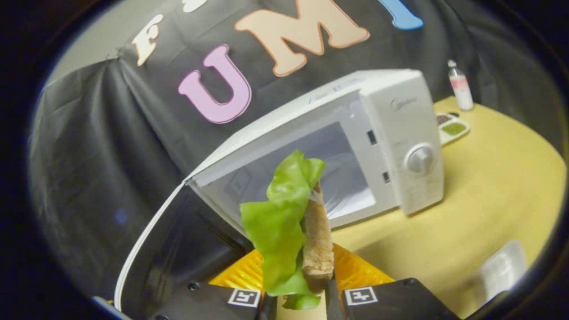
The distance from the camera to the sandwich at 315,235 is 3.8 inches.
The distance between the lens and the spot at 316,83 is 21.2 inches.
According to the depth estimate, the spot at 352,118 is 8.0 inches from the camera.
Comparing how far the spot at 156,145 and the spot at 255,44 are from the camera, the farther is the spot at 156,145.
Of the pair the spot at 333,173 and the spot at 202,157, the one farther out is the spot at 202,157.
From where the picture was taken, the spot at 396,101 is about 6.6 inches away.
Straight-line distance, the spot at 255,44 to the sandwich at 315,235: 25.7 inches.
